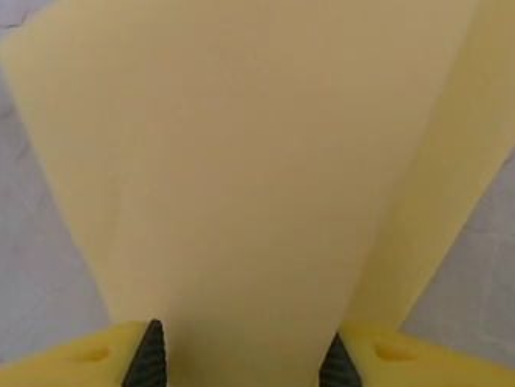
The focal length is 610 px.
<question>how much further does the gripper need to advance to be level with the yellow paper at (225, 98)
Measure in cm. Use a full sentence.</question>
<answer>Only counting the approach direction, the yellow paper at (225, 98) is forward of the fingertip plane by 3.9 cm.</answer>
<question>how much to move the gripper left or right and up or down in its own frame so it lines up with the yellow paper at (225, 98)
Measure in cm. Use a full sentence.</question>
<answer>Aligning the claw with the yellow paper at (225, 98) in the gripper's own frame takes 0.3 cm to the left and 2.5 cm up.</answer>
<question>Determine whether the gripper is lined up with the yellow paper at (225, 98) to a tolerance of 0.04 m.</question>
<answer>yes</answer>
